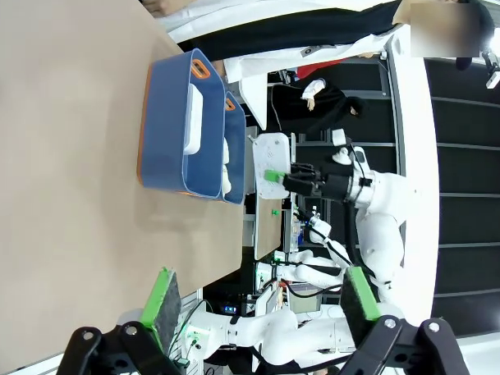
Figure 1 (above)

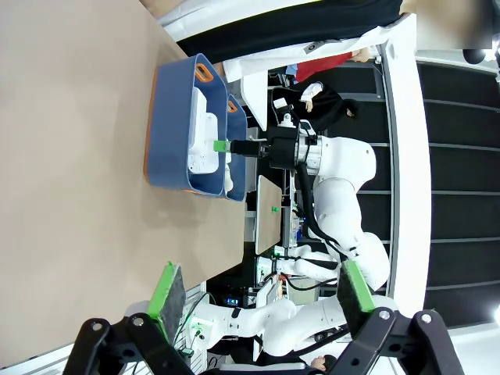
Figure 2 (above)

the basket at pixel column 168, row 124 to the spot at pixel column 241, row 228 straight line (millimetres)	739
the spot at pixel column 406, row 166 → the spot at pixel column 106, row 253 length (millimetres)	4037
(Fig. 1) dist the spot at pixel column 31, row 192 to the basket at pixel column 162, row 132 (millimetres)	258
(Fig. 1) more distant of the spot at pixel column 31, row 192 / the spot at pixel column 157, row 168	spot at pixel column 157, row 168
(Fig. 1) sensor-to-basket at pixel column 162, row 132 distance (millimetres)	495
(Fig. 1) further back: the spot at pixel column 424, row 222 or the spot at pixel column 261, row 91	spot at pixel column 424, row 222
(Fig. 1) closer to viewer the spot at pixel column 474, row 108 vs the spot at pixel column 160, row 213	spot at pixel column 160, row 213
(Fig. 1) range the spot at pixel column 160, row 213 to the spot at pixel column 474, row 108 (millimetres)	4684
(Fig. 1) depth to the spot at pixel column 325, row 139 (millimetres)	4016
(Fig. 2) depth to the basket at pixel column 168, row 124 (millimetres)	495
